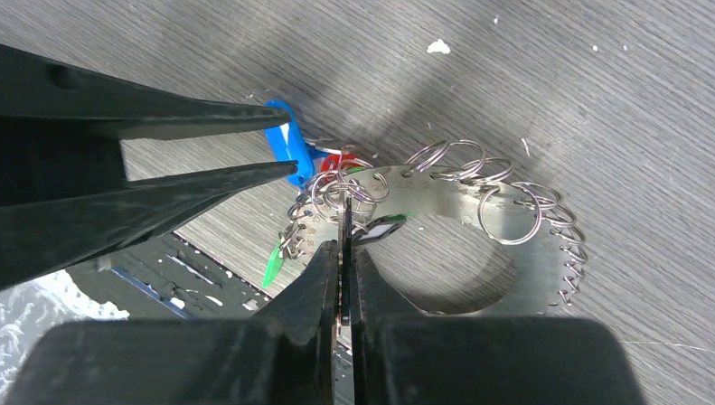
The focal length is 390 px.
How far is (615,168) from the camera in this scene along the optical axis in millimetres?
189

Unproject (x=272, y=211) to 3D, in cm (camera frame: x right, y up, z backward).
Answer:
(-5.3, -0.6, -24.4)

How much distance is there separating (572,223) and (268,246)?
17.8 cm

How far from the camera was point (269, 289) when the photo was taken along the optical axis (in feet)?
0.879

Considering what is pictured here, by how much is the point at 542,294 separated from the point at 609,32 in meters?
0.134

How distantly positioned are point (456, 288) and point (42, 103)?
0.209 metres

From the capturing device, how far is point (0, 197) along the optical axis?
0.344 feet

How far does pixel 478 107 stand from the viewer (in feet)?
0.634

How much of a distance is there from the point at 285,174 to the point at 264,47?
0.280 feet

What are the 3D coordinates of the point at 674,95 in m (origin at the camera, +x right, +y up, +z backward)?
(0.140, 0.047, -0.173)

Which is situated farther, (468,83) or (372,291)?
(468,83)

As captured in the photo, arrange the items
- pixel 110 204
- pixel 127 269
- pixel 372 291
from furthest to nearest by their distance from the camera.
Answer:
1. pixel 127 269
2. pixel 110 204
3. pixel 372 291

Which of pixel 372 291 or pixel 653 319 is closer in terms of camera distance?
pixel 372 291

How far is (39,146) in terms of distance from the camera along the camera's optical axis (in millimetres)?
112

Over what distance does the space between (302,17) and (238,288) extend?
0.181 meters

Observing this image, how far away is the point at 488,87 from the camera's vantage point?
0.189m

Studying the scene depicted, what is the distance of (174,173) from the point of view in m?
0.250

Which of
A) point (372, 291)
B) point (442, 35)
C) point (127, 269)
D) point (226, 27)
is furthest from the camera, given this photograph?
point (127, 269)

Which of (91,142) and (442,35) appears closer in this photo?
(91,142)

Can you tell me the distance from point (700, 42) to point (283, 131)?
7.41 inches

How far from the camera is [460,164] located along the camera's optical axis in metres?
0.204

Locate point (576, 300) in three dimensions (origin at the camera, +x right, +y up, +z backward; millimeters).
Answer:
(123, -55, -219)

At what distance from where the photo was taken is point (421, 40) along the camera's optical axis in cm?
18.8
